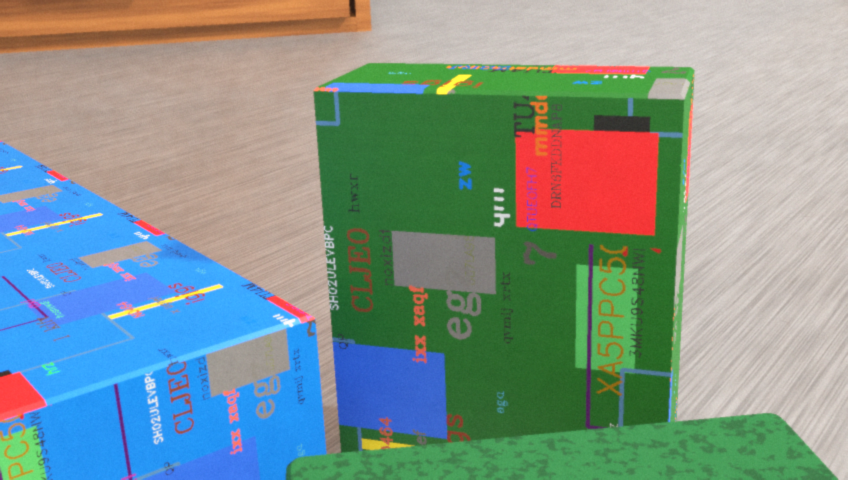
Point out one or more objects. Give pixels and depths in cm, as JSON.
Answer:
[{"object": "box", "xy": [503, 247], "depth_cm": 20.1}]

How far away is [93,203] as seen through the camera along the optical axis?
0.875ft

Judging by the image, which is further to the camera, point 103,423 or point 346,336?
point 346,336

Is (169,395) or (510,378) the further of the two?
(510,378)

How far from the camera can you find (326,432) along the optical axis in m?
0.25

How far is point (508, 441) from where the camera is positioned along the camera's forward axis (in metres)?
0.17

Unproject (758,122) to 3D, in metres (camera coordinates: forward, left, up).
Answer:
(0.555, -0.189, 0.066)

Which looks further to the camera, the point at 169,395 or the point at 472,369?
the point at 472,369

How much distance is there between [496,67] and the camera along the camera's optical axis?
0.22m

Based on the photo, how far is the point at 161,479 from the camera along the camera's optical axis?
17.7cm

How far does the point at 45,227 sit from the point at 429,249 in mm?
105

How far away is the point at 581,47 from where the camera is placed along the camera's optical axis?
2.764 ft

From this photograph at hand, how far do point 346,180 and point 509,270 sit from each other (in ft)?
0.13

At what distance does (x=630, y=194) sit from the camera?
0.19 m

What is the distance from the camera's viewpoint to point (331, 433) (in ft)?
0.82

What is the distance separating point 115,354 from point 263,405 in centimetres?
2.9

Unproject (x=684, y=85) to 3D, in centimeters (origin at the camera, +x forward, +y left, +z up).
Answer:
(18.9, -5.0, 3.0)

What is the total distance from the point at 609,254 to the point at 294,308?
6.3cm
